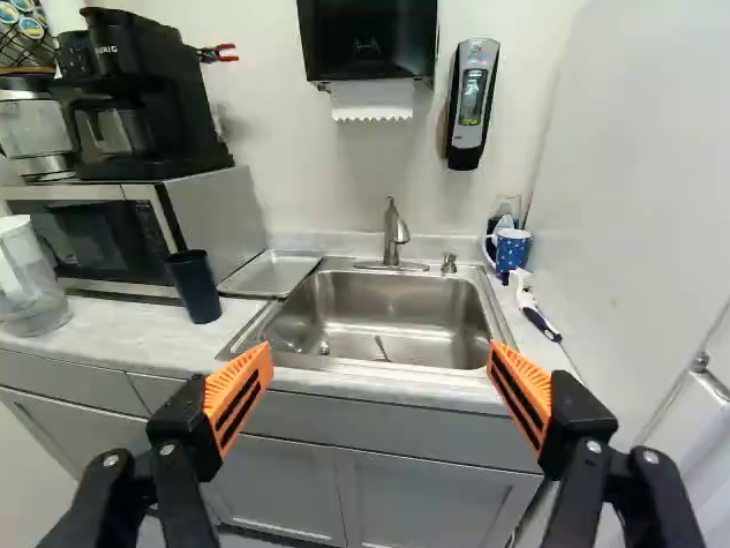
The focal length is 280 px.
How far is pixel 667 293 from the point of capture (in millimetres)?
315

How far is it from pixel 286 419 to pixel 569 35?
1121mm

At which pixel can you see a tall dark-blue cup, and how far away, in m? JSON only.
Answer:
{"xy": [195, 287], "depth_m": 0.635}

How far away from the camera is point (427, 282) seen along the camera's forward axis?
87.9cm

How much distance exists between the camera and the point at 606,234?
0.45 meters

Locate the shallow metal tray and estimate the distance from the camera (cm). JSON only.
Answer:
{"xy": [272, 276], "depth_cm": 90.5}

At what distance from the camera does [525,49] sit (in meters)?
0.70

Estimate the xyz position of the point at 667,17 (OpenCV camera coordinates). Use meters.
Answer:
(0.412, -0.352, 0.339)

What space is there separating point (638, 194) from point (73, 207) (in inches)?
46.32

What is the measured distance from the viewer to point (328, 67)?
63.1 centimetres

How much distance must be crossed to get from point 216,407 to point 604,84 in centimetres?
75.0

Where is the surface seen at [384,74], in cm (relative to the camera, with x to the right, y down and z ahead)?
(4.4, -44.0, 61.8)

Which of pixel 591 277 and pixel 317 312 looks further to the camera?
pixel 317 312

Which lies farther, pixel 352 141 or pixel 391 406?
pixel 352 141

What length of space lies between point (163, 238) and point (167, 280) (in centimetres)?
13.3

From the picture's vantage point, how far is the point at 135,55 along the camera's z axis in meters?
0.59

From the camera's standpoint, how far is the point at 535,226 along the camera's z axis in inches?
29.73

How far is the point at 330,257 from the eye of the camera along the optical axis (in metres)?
1.04

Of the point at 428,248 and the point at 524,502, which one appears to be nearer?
the point at 524,502
